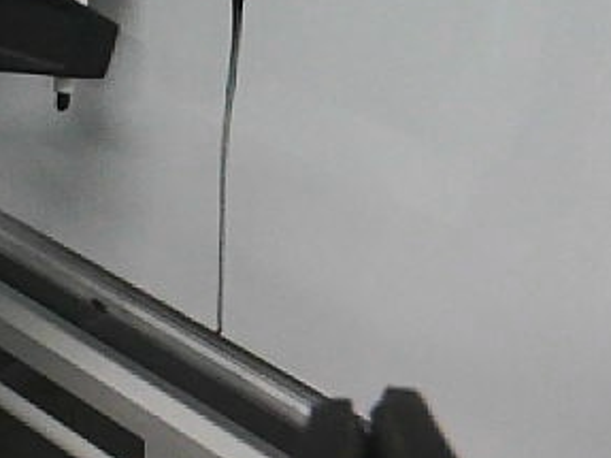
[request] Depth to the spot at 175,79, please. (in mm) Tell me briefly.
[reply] I'd estimate 394 millimetres.
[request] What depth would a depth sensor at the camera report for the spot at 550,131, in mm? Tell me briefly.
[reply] Maybe 306 millimetres.
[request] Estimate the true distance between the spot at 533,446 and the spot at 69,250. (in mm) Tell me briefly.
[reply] Approximately 230 millimetres.
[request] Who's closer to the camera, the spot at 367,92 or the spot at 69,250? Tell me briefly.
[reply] The spot at 367,92, I think.
